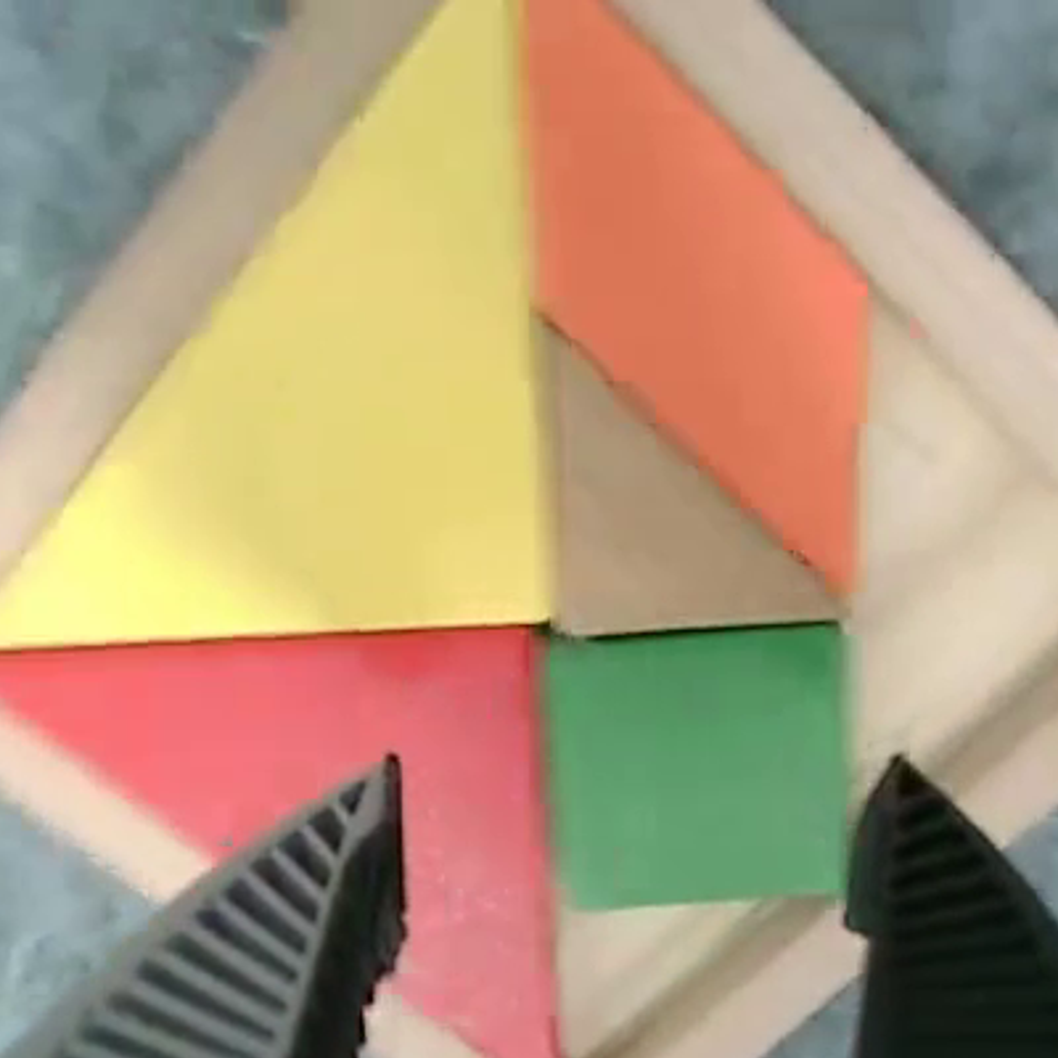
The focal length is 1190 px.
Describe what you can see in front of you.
A pale wooden tray holds flat, coloured puzzle pieces, including a yellow triangle, a red triangle, an orange parallelogram, a brown triangle and a green square. Part of the tray is still empty, and it rests on a mottled grey-blue surface. Two dark, ridged gripper fingers reach in from the bottom.
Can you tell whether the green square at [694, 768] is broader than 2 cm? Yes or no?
Yes
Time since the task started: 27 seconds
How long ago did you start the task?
I started the task 27 seconds ago.
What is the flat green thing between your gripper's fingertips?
A square puzzle piece
